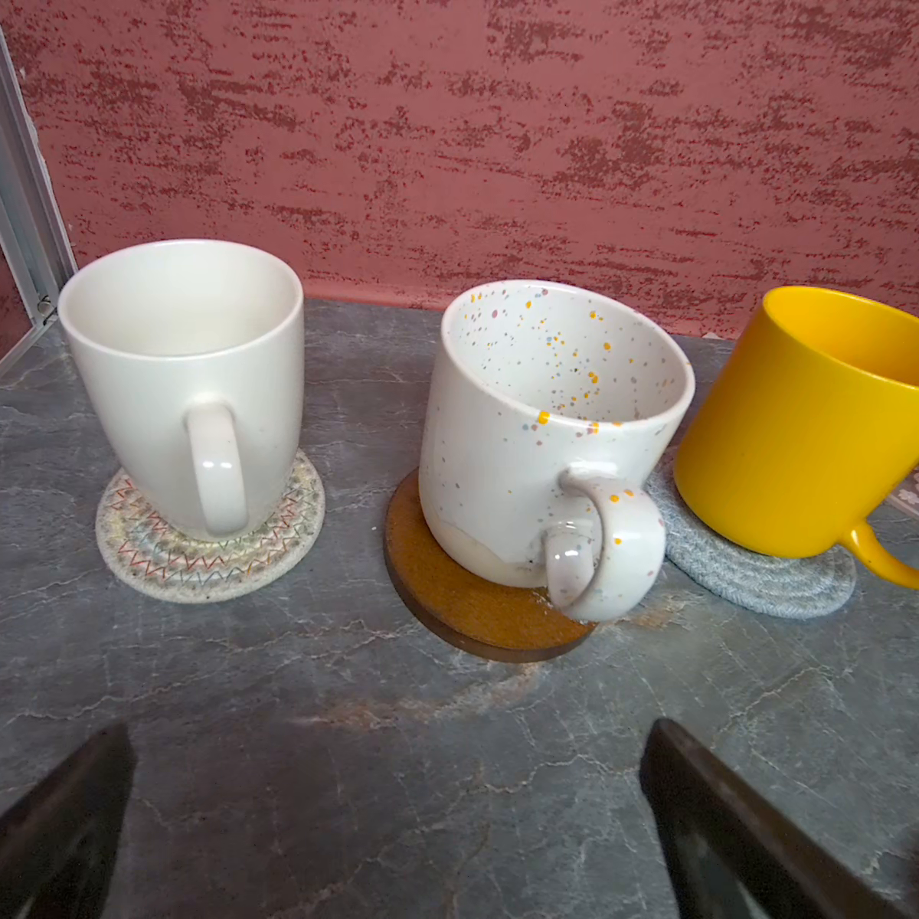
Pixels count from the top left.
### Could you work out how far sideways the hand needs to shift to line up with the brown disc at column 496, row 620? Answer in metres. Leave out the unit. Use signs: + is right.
0.046

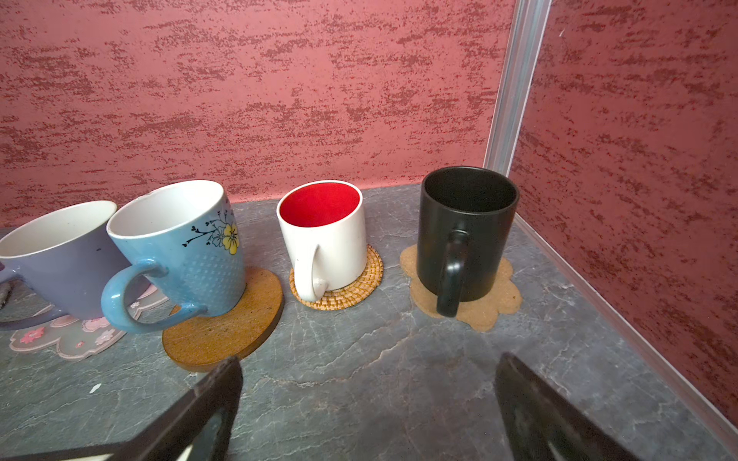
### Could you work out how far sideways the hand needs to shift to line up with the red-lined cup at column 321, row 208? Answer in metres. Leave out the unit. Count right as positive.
-0.051

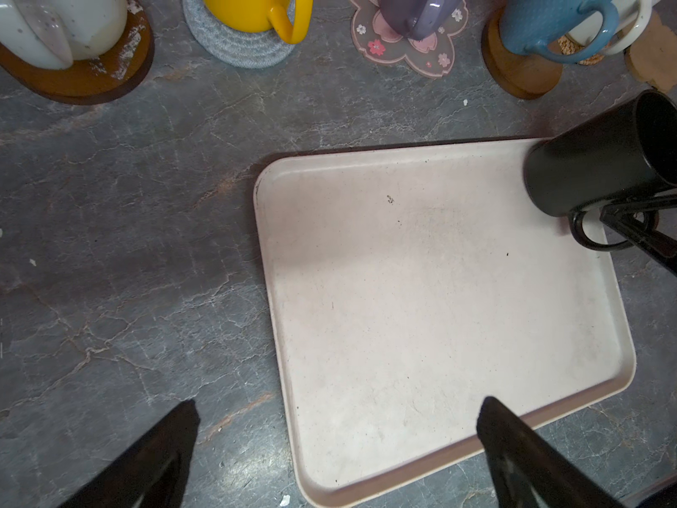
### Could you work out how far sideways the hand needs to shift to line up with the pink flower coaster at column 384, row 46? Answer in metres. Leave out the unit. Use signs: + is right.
0.050

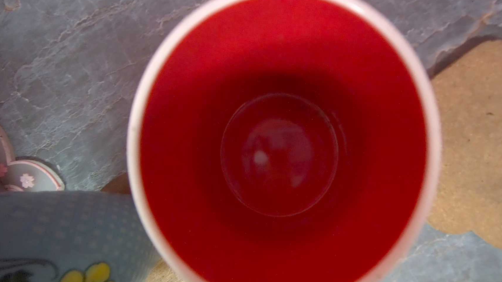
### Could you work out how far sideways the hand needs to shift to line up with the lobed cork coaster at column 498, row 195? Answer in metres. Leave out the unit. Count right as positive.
0.150

